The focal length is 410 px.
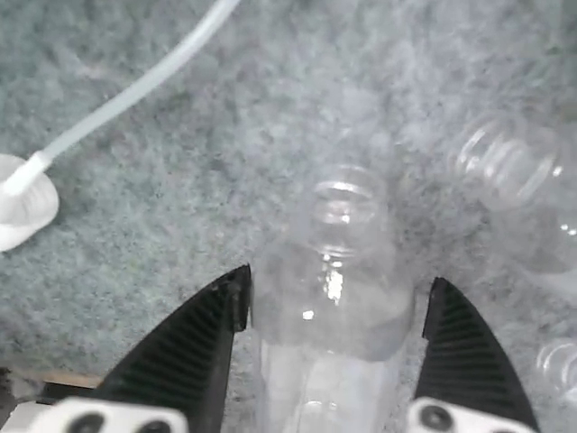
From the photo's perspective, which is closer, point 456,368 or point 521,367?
point 456,368

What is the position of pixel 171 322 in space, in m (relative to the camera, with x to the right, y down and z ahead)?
(-0.029, 0.027, 0.104)

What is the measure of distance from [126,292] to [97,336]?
0.03 metres

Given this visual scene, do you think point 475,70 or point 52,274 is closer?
point 475,70

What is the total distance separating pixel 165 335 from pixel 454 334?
0.07m

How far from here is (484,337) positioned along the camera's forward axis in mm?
98

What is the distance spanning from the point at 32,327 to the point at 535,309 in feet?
0.59

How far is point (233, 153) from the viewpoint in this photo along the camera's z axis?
0.11m

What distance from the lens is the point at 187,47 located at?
0.10 m

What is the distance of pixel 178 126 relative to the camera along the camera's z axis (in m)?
0.11

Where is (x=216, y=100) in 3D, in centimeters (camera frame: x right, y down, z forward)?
(-1.8, -3.0, 10.7)

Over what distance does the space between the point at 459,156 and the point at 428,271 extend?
3.9cm

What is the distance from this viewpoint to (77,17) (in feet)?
0.32

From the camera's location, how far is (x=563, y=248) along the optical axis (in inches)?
4.91

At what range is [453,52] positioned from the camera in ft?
0.32

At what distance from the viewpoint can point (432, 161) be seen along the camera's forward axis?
112mm

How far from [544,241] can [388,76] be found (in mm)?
71

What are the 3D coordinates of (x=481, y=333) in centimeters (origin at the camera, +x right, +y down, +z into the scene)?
(4.8, 2.9, 10.0)

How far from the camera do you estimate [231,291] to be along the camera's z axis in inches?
4.63

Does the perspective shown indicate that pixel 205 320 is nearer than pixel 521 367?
Yes

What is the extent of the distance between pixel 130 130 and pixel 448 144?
86mm
